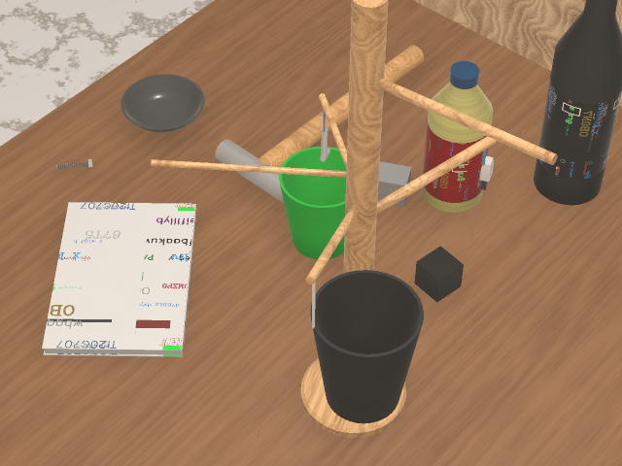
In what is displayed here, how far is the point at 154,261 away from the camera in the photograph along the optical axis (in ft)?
4.91

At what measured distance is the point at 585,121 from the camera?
4.855 ft

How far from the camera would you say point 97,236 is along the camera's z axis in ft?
4.99

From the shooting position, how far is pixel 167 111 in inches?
65.73

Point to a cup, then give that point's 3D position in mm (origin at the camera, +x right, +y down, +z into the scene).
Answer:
(314, 190), at (4, -46, 1529)

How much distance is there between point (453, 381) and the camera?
140.4cm

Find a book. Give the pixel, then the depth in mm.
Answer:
[121,281], 1478 mm

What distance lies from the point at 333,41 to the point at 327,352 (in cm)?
71.9

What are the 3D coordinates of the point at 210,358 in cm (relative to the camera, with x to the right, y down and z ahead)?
(-10.1, 12.7, 142.2)

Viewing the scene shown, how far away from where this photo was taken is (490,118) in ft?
4.88

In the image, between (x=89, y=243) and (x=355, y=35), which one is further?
(x=89, y=243)

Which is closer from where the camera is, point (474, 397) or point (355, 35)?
point (355, 35)

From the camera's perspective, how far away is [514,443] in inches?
53.30

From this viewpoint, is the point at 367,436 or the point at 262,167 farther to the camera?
the point at 367,436

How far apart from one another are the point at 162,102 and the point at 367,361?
0.66 metres

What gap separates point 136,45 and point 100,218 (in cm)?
176.1

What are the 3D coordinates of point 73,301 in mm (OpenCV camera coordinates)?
(-245, 71, 1459)

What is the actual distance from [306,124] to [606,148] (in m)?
0.34

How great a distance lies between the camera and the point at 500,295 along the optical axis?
1.48 meters
